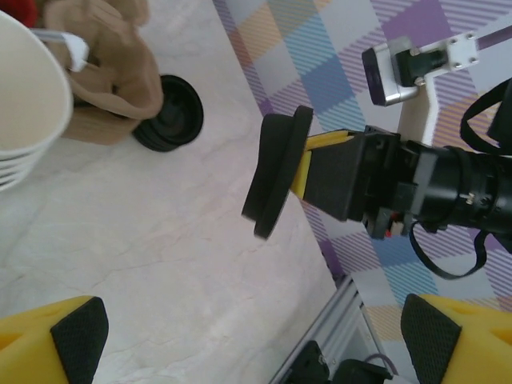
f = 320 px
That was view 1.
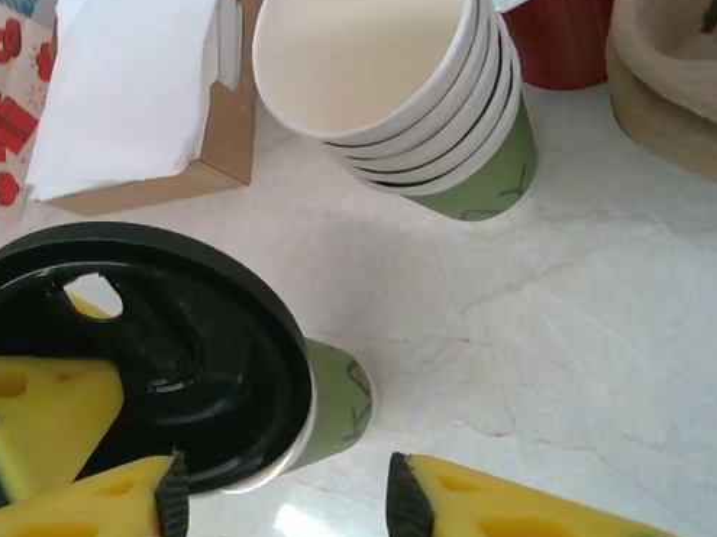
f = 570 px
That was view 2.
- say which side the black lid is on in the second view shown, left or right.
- Left
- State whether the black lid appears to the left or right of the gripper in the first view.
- Left
